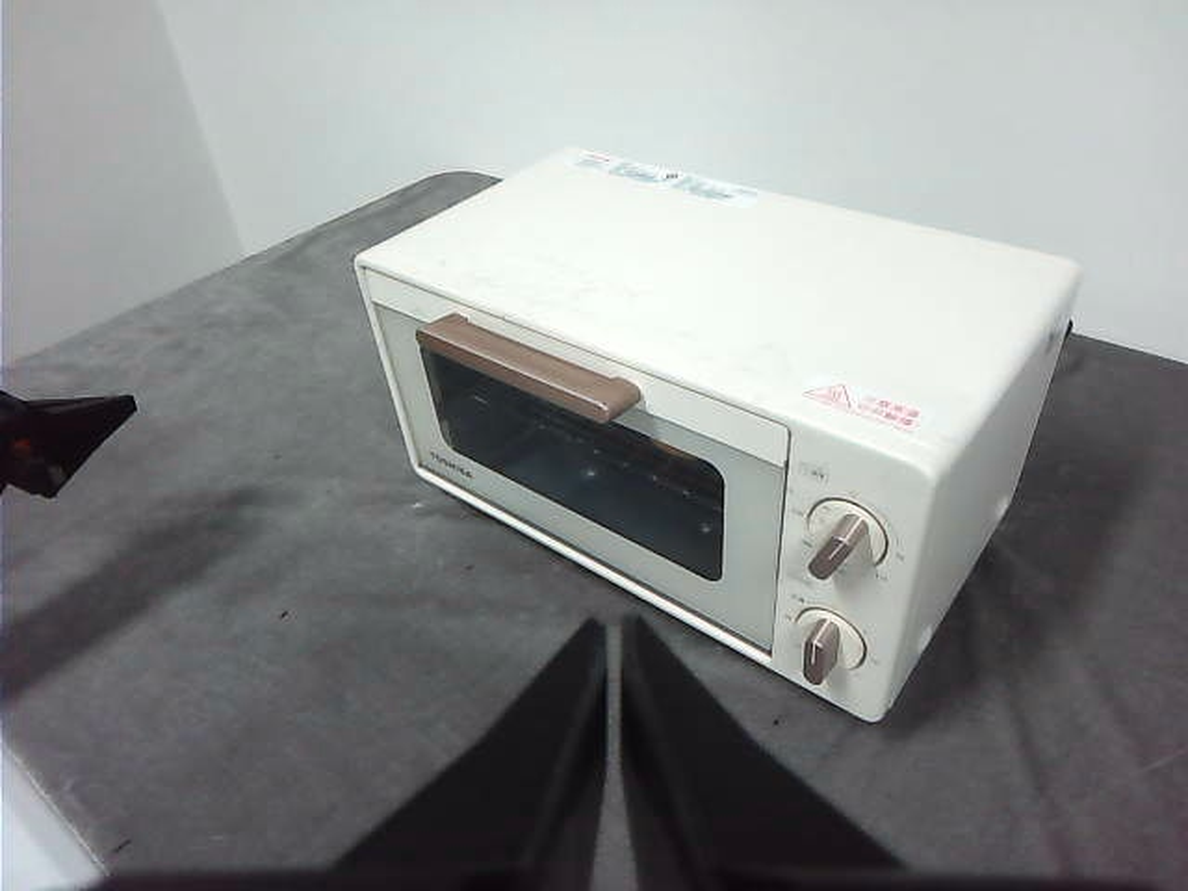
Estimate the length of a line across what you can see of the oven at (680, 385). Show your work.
Actual size: about 26.8 cm
Opposite edges: (581, 565), (784, 198)
Apparent size = sqrt((784 - 581)^2 + (565 - 198)^2) = 419 px
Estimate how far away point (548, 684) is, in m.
0.10
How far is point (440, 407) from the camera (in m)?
0.57
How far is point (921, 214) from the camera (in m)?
0.79
